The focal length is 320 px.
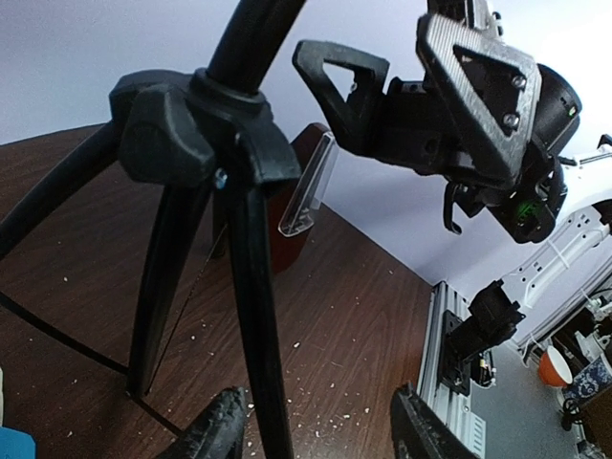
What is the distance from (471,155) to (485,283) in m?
0.654

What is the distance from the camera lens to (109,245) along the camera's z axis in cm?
32.6

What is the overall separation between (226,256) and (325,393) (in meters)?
0.217

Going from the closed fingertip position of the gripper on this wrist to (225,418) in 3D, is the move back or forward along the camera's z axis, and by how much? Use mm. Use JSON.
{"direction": "back", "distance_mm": 18}

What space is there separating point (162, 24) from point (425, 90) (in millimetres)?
547

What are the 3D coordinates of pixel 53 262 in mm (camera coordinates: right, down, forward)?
(-280, 25, 265)

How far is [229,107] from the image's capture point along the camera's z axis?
0.086 m

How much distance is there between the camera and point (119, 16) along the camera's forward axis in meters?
0.372

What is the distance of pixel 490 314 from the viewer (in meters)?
0.448

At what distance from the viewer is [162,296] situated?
0.144 meters

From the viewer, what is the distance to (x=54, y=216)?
302 mm

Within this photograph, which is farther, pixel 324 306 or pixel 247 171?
pixel 324 306

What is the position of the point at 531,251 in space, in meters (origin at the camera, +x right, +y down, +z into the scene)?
(0.484, 0.029, 0.610)

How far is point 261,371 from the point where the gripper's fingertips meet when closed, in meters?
0.025

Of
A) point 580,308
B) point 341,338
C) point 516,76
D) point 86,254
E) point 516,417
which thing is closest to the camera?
point 516,76

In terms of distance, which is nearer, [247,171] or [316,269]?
[247,171]

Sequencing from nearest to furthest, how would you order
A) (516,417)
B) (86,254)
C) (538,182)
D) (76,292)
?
(538,182), (76,292), (86,254), (516,417)

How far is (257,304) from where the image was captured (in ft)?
0.329

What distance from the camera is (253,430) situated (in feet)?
0.862

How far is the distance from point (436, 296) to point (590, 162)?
453 millimetres

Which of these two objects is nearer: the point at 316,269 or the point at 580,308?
the point at 316,269

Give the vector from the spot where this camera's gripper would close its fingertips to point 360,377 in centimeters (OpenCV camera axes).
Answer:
(5.7, 12.3, 28.6)

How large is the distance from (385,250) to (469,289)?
0.223 m

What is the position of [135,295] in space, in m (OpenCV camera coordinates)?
(-0.191, 0.060, 0.301)

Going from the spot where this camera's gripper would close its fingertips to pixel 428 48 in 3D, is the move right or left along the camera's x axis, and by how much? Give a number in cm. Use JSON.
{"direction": "right", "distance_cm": 3.8}

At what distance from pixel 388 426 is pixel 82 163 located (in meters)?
0.392

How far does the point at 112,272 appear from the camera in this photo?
304mm
